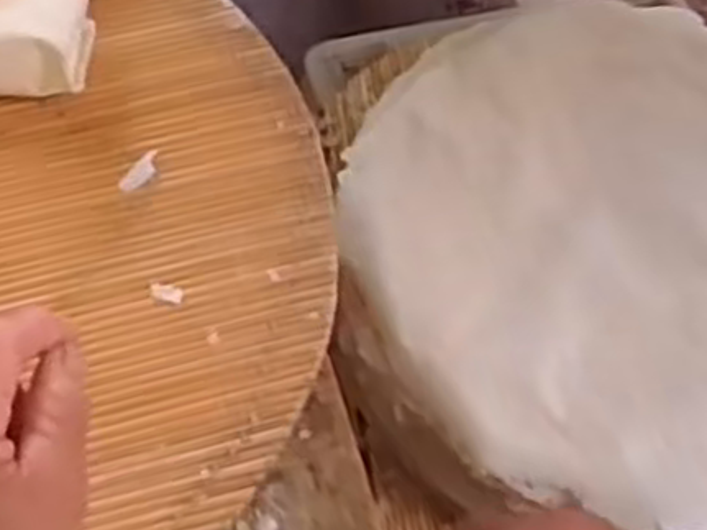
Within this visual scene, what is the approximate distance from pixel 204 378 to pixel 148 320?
37 millimetres

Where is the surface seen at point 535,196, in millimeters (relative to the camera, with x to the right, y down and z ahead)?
(108, -42, 692)

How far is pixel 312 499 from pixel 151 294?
0.381 ft

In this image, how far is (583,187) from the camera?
2.311ft

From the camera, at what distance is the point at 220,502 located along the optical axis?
1.582ft

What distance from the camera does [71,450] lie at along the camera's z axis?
40.4cm

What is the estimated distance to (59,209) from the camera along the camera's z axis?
53.8 cm

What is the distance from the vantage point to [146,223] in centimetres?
54.0

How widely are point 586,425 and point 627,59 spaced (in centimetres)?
25.3

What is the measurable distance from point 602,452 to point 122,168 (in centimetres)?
29.0

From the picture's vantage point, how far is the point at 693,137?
2.406 ft

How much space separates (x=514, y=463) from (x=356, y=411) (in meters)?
0.122

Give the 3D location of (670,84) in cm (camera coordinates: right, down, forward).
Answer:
(20.3, -11.7, 74.5)

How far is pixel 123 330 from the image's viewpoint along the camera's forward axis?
51.6cm

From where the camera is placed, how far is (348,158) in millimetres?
708

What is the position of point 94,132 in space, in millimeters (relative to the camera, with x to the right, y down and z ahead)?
(-127, -66, 563)

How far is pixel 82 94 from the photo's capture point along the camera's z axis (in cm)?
56.9
